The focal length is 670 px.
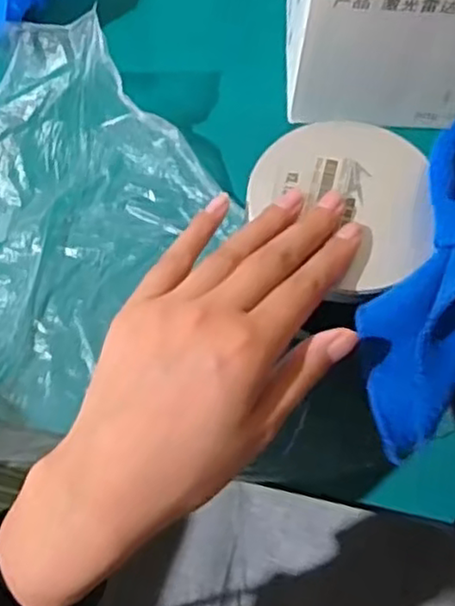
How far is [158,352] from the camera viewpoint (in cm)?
27.9

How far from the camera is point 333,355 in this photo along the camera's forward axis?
0.978 feet

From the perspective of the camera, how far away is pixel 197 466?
0.271 m

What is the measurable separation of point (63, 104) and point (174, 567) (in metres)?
0.357

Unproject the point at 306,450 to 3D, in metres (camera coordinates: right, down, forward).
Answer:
(0.041, 0.078, 0.376)

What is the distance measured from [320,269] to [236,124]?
0.185 meters

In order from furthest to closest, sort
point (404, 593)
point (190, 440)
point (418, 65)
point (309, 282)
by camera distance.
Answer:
1. point (404, 593)
2. point (418, 65)
3. point (309, 282)
4. point (190, 440)

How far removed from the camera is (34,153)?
42.9 centimetres

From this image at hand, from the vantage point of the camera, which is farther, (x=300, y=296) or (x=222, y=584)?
(x=222, y=584)

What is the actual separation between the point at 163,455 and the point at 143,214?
0.633ft

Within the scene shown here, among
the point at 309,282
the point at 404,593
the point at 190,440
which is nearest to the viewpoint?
the point at 190,440

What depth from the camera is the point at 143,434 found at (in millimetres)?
270

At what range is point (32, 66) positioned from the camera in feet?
1.359

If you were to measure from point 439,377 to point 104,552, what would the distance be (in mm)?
162

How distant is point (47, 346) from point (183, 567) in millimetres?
244

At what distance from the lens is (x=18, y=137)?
16.72 inches

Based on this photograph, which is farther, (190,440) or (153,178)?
(153,178)

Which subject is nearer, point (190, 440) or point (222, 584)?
point (190, 440)

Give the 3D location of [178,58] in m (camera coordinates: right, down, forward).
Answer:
(-0.036, -0.181, 0.478)

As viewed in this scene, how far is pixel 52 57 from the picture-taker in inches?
16.13

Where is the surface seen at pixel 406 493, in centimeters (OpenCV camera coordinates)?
(9.1, 9.7, 36.9)

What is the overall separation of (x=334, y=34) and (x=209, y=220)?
140mm

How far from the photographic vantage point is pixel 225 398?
27.2 cm
